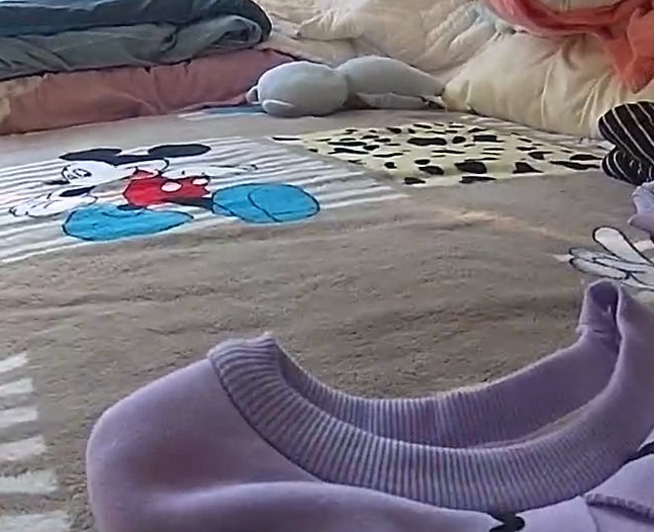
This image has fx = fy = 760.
> Say the depth of the sweatshirt located at (x=407, y=520). Tell me briefly.
The depth is 15.6cm.
> Say the depth of the spot at pixel (x=106, y=86). Tell me briefly.
The depth is 105.4cm.
> Say the depth of the spot at pixel (x=81, y=423). Tell me briefly.
The depth is 27.0cm.
> Say the depth of the spot at pixel (x=180, y=220). Tell me briefly.
The depth is 52.0cm.
> Say the depth of the spot at pixel (x=477, y=449). Tell me briefly.
The depth is 18.2cm.
> Say the depth of the spot at pixel (x=640, y=426). Tell me briefly.
The depth is 20.2cm.
> How far is the sweatshirt located at (x=407, y=520) located from the spot at pixel (x=106, y=86)? Tell me briefly.
101.2cm
> What depth would a depth sensor at the camera report for the spot at pixel (x=532, y=35)? Tell me briefly.
Close to 98.3cm.
